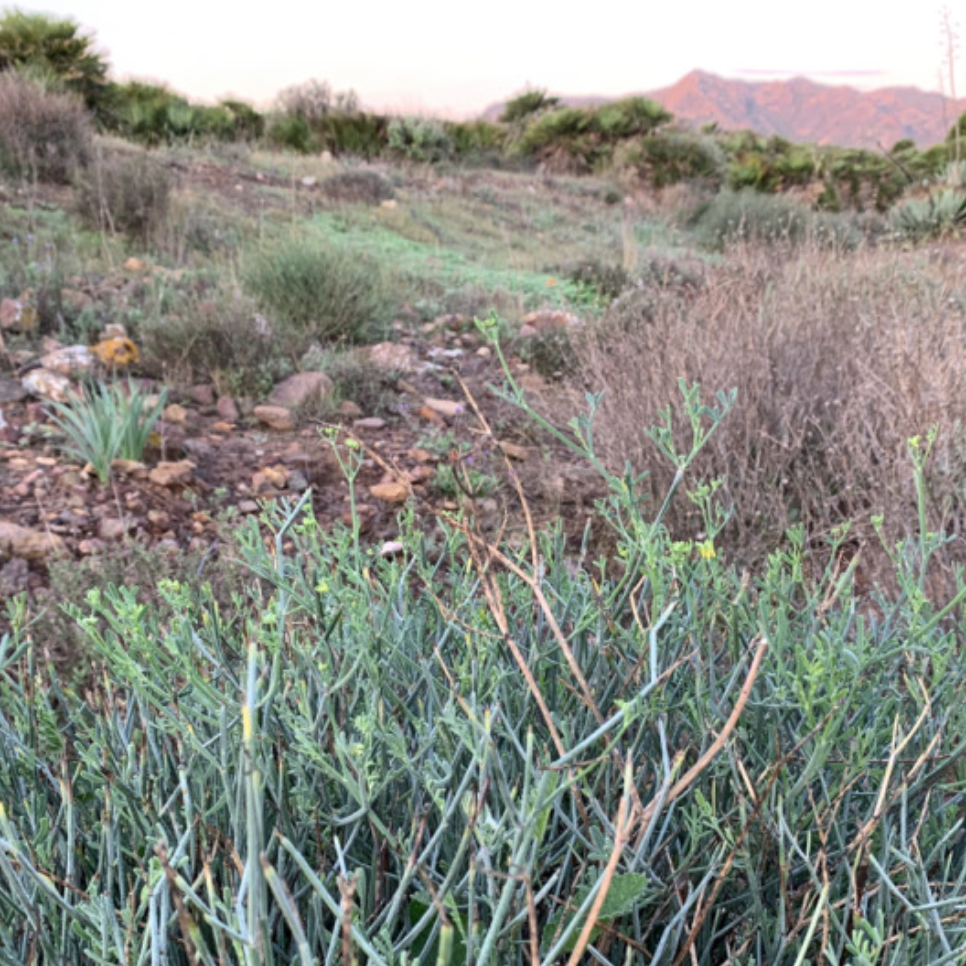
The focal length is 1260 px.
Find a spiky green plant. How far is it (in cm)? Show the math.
Position in the image: (107, 425)
Edge pixels: (63, 434), (163, 408)
Apparent size = √((163 − 63)² + (434 − 408)²) = 103 px
Physical size ≈ 28.3 cm
Distance from the camera = focal length × physical size ÷ apparent size = 1260 × 28.3 ÷ 103 = 346.2 cm
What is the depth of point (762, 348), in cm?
345.7
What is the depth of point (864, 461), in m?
2.983
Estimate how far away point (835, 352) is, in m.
3.484
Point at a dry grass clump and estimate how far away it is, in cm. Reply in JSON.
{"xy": [864, 399], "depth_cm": 306.4}
